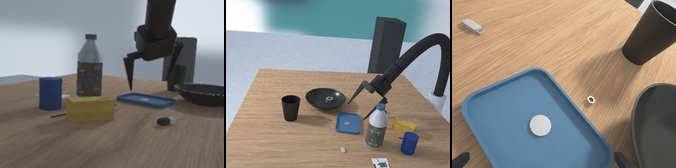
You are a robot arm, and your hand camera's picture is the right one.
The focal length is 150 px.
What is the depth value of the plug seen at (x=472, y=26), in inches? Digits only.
7.9

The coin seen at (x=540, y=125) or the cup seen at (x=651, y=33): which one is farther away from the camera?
cup

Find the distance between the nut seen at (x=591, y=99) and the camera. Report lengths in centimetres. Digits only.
20.3

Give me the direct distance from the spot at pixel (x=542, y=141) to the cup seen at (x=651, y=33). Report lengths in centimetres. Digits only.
22.0

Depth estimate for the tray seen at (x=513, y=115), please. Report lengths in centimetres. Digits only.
15.7

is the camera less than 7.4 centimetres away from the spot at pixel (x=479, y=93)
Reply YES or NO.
NO

